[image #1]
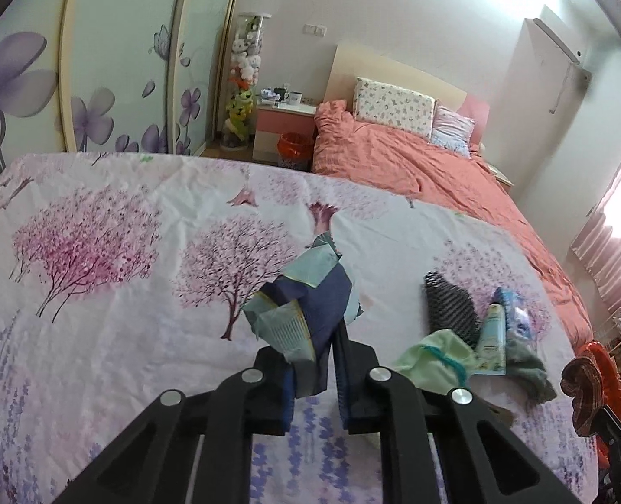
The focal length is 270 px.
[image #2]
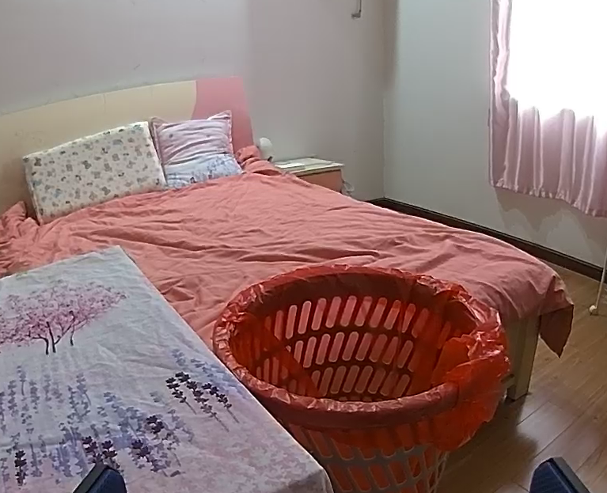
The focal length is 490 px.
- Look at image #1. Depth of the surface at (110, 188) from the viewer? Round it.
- 29 cm
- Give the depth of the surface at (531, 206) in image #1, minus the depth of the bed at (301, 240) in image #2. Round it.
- 76 cm
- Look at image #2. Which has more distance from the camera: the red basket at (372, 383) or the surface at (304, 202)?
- The surface at (304, 202)
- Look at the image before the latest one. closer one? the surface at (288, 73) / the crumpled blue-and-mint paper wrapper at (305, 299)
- The crumpled blue-and-mint paper wrapper at (305, 299)
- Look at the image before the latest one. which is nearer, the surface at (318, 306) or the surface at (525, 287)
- The surface at (318, 306)
